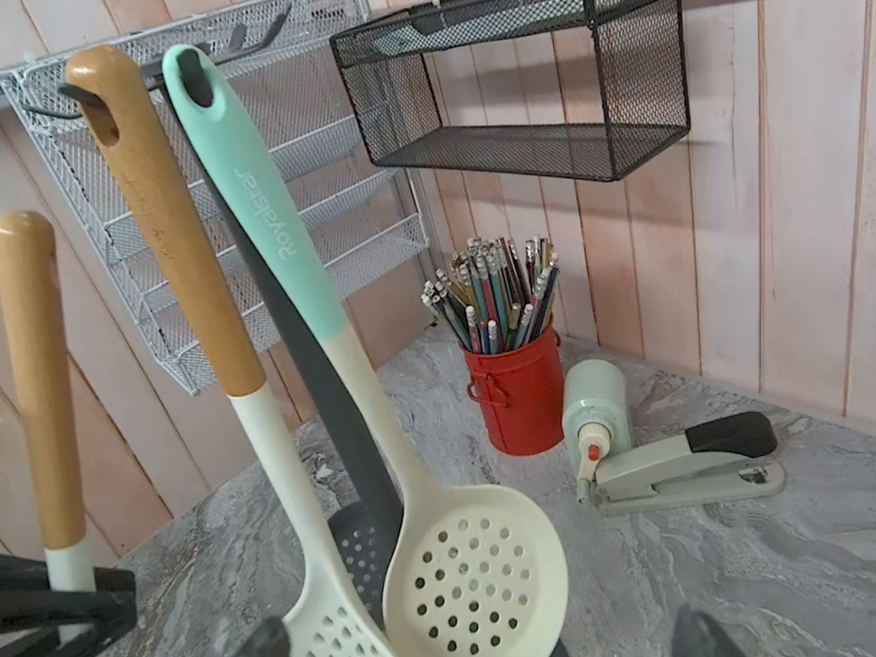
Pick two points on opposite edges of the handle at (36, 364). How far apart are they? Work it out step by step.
Physical span ~ 13.0 cm
Endpoints: (19, 212), (57, 548)
Span in pixels = sqrt((57 - 19)**2 + (548 - 212)**2) = 338 px
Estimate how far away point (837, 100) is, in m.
0.462
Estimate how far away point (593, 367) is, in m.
0.544
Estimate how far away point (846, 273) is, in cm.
51.2
